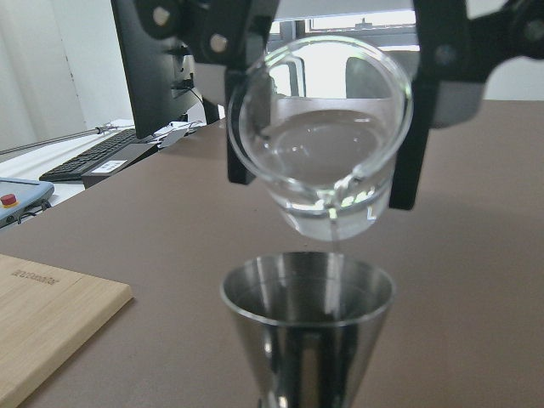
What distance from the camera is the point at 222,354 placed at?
1.164 feet

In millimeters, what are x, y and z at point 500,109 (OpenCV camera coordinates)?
(582, -248, 1007)

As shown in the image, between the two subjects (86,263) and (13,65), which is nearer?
(86,263)

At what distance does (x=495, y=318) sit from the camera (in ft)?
1.207

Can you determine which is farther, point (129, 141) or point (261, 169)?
point (129, 141)

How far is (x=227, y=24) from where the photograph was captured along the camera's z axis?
4.67 inches

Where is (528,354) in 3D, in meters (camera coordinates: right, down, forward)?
(0.214, 0.124, 0.328)

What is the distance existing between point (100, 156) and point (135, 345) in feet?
2.887

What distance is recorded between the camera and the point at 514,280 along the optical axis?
1.361 feet

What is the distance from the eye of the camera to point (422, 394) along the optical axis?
0.304m

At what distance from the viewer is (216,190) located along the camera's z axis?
2.225 ft

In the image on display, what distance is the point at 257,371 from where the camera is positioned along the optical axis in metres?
0.110

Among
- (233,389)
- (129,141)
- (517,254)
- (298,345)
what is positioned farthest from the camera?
(129,141)

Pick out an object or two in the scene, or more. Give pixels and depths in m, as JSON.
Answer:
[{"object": "steel jigger", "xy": [308, 332], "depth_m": 0.096}]

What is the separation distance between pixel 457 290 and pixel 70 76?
226.9 centimetres

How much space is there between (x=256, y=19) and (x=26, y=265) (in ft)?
1.567

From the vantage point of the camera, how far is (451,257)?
458 mm

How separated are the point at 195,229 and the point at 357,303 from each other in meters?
0.464
